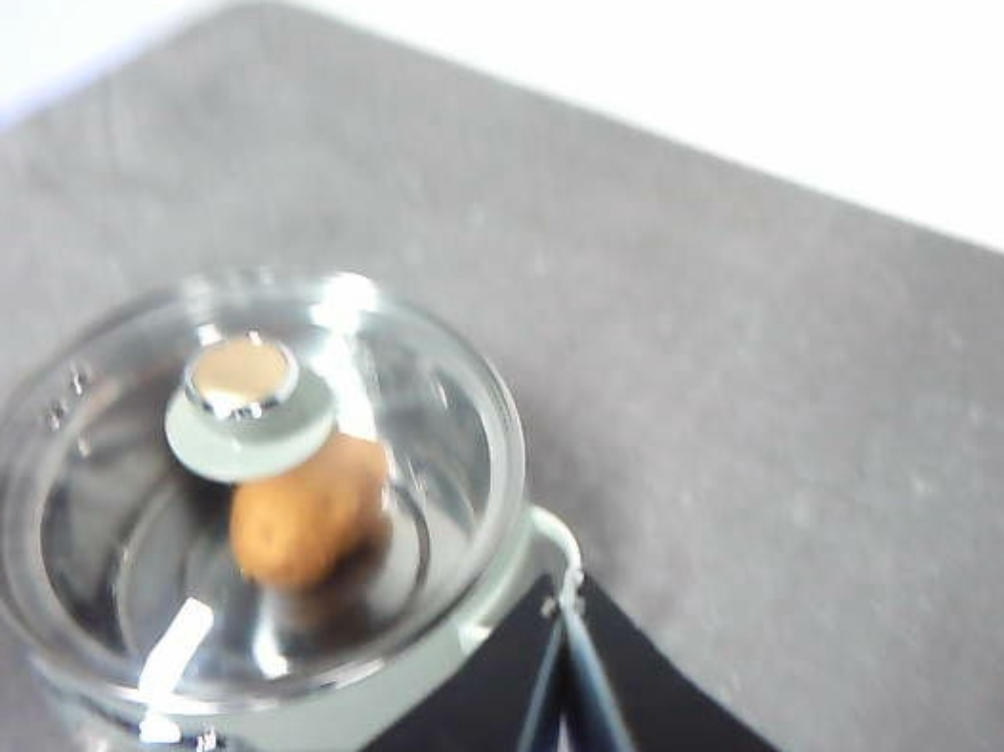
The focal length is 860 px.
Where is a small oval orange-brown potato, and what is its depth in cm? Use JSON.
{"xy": [302, 518], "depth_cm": 42.8}
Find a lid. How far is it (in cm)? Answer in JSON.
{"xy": [105, 531], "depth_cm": 43.5}
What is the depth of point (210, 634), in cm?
45.7
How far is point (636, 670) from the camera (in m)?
0.097
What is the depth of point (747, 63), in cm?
73.5
